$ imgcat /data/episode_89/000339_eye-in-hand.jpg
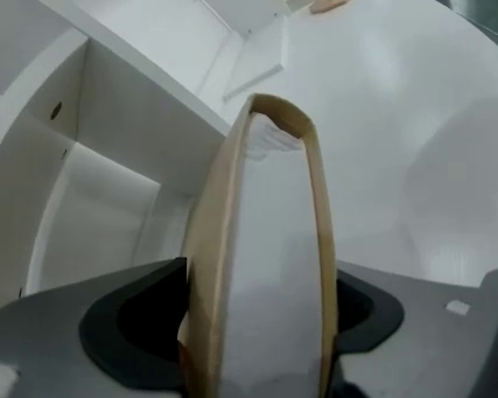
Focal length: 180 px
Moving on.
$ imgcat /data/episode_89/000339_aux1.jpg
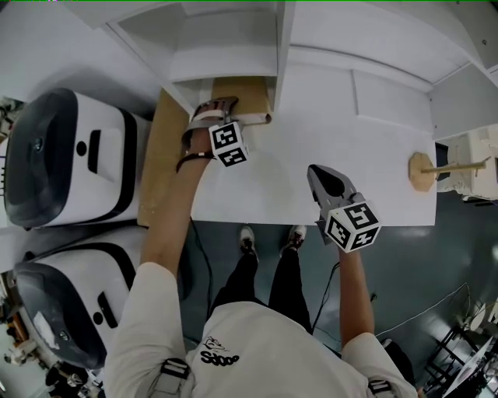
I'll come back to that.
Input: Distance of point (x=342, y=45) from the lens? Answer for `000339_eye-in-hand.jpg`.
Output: 24.5 cm
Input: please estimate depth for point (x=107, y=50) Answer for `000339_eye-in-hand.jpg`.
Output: 6.6 cm
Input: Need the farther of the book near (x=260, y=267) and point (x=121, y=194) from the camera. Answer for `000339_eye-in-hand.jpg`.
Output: point (x=121, y=194)
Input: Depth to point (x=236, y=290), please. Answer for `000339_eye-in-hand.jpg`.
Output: 6.9 cm
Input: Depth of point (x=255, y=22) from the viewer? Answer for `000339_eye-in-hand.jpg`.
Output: 47.6 cm
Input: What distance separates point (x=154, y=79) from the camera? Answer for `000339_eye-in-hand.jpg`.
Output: 9.2 cm
